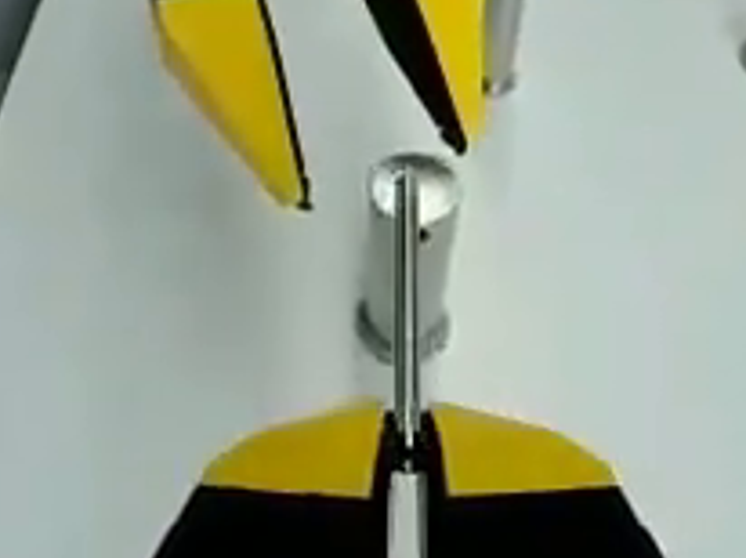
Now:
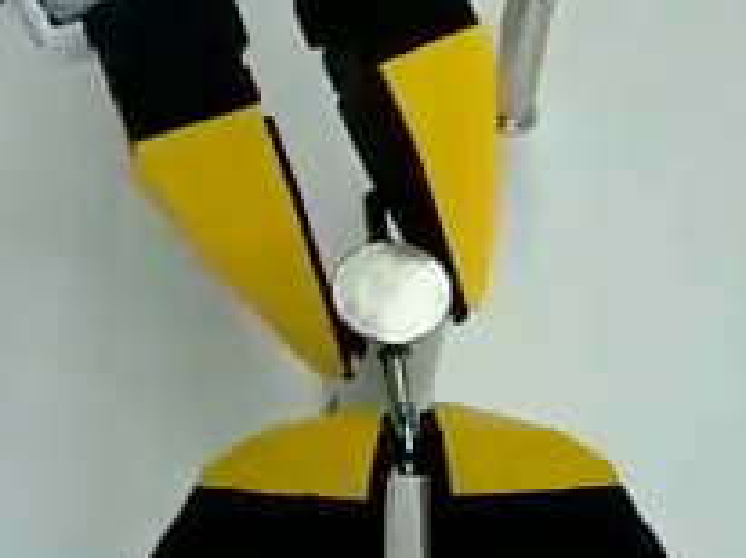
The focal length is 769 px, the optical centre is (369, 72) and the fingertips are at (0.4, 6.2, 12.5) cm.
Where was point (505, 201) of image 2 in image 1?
[486, 152]
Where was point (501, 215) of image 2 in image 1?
[483, 166]
